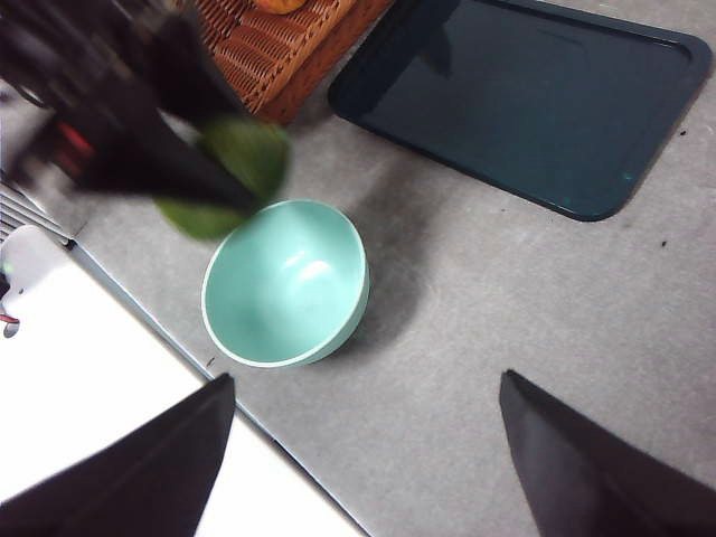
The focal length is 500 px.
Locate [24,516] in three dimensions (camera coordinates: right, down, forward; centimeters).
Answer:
(-4.7, 3.4, 6.8)

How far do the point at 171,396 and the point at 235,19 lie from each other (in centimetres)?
39.0

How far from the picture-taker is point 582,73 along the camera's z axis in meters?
0.382

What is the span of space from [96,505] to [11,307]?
50.9 centimetres

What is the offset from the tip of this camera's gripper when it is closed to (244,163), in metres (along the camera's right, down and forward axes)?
(-0.057, -0.077, 0.110)

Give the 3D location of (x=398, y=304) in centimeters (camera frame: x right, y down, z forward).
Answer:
(2.3, 2.7, 36.2)

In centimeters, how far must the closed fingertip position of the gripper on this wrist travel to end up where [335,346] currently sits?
20.6

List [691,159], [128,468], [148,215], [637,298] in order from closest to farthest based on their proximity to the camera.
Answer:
[128,468]
[637,298]
[691,159]
[148,215]

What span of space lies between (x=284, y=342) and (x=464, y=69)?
26.6 centimetres

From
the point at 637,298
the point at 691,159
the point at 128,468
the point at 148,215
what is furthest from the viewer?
the point at 148,215

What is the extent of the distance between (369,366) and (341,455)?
2.40 inches

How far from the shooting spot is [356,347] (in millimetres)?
360

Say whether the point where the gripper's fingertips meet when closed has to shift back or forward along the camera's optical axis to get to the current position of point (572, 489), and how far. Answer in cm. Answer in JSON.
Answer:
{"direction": "back", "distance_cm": 3.5}

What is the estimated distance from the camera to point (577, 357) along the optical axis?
1.016 feet

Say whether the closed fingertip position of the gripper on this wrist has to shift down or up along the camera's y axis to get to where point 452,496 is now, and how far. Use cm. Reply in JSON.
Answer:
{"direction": "down", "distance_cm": 10.7}

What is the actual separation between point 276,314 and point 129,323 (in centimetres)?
14.3

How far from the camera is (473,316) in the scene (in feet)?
1.117

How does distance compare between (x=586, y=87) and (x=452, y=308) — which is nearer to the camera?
(x=452, y=308)

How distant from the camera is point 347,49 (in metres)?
0.476

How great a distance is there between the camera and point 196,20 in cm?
24.1

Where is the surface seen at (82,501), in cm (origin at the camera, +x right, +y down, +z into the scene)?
(-4.0, 3.3, 7.2)

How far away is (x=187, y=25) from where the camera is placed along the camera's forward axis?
0.234 meters

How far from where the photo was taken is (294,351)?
0.356m

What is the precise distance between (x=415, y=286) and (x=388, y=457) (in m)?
0.116

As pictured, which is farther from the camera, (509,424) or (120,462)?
(509,424)

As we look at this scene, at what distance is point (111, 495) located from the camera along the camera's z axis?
0.074 m

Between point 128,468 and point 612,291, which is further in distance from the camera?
point 612,291
